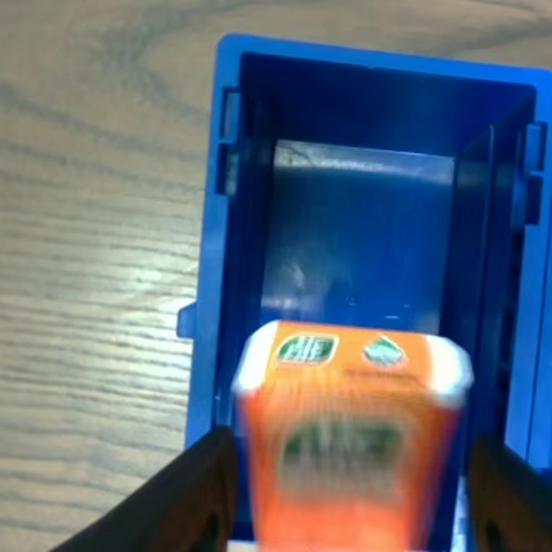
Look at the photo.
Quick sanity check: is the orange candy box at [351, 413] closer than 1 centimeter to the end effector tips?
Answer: No
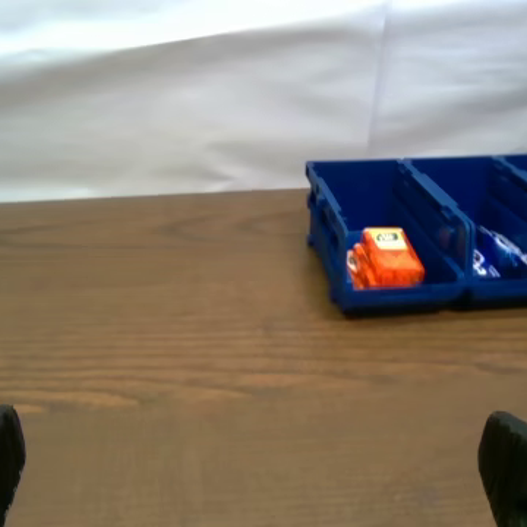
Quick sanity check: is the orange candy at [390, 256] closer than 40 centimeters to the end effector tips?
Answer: Yes
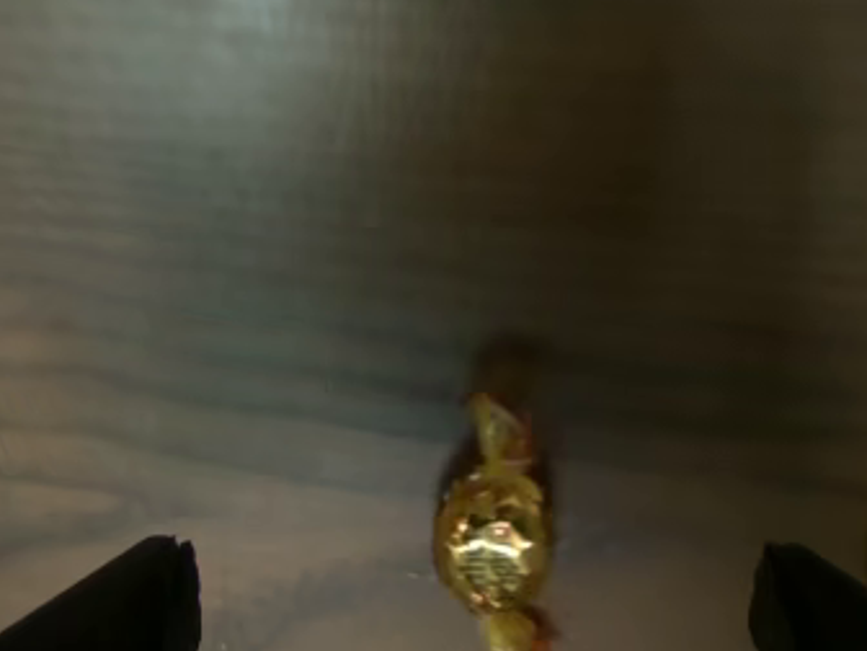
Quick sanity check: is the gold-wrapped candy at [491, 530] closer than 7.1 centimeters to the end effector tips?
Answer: Yes
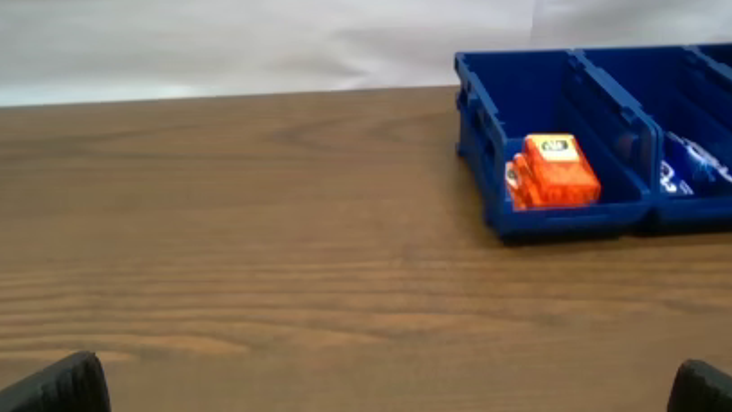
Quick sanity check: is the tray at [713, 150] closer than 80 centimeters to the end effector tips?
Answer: Yes
